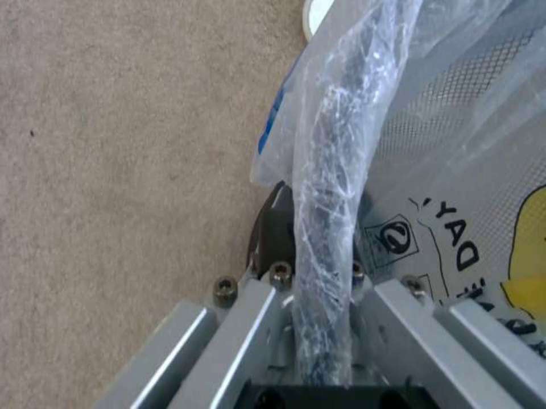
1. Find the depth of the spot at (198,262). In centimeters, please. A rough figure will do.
Around 36 cm.
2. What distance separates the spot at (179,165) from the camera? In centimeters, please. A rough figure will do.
It's 36 cm away.
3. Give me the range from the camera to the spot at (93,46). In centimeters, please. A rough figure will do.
About 34 cm from the camera.
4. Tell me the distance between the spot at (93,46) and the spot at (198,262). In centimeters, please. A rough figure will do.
About 24 cm, straight-line.
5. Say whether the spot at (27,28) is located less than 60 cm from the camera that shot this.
Yes.
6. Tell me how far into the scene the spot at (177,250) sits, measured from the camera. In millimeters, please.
352 mm, roughly.
